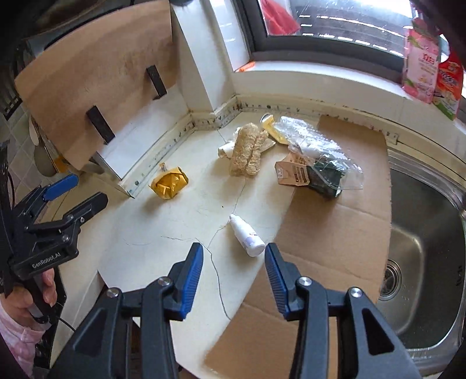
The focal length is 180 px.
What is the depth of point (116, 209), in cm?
35.6
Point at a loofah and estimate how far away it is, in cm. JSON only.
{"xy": [247, 153], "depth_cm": 26.9}
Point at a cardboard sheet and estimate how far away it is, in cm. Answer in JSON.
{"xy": [335, 222], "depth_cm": 21.4}
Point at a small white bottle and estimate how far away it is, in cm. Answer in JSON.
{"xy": [246, 235], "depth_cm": 22.0}
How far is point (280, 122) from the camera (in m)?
0.28
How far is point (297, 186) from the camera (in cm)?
26.2
